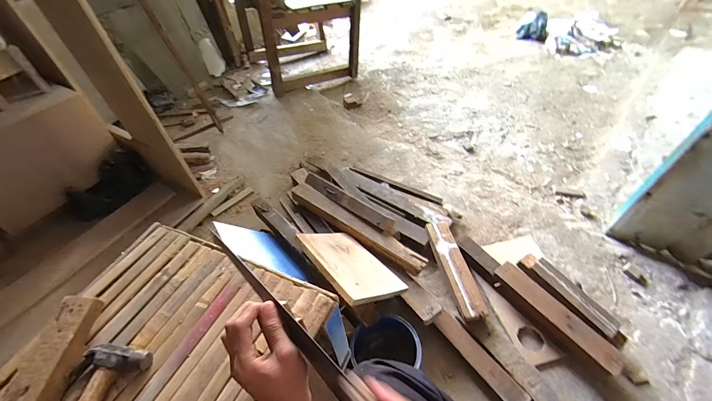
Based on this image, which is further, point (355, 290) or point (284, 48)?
point (284, 48)

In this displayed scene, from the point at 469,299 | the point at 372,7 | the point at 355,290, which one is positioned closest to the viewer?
the point at 355,290

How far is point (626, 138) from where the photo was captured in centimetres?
133.8

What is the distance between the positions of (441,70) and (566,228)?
3.896 ft

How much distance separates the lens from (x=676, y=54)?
5.784 feet

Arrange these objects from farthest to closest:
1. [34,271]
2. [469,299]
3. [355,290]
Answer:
[34,271], [469,299], [355,290]

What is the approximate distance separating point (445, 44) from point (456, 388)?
1984 millimetres

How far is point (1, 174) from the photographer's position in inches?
32.73

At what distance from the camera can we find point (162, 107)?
1.487m

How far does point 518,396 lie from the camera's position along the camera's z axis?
67.7 cm

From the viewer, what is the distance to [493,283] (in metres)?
0.857

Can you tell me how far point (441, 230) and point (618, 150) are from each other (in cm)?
99.3

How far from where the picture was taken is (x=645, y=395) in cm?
69.4

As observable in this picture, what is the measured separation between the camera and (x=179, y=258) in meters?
0.520

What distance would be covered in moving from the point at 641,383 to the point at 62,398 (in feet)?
3.566

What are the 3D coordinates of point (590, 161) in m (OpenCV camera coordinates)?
(0.981, -0.162, 1.295)

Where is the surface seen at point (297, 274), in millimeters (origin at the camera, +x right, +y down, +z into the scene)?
(-150, 190, 792)

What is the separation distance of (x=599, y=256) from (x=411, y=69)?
4.510ft

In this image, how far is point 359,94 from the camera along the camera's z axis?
162.5 centimetres

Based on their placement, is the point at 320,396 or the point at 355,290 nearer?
the point at 320,396

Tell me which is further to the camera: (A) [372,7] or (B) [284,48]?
(A) [372,7]

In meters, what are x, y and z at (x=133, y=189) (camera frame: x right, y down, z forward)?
(-0.776, -0.038, 1.079)

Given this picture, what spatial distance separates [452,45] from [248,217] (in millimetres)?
1748
